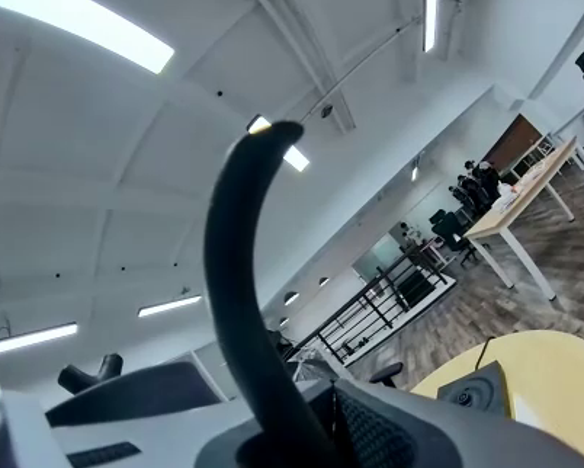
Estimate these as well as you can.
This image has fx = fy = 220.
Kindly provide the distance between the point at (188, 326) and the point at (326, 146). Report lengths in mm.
Estimated: 5167mm.
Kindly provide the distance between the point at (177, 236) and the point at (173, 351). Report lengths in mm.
Estimated: 2490mm.
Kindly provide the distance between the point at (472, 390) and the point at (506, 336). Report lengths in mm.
Estimated: 228mm.
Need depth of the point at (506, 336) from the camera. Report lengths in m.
0.386m or so.
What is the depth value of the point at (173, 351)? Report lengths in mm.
The camera is 4189mm from the point at (173, 351).
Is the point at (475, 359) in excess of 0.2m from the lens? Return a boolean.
True
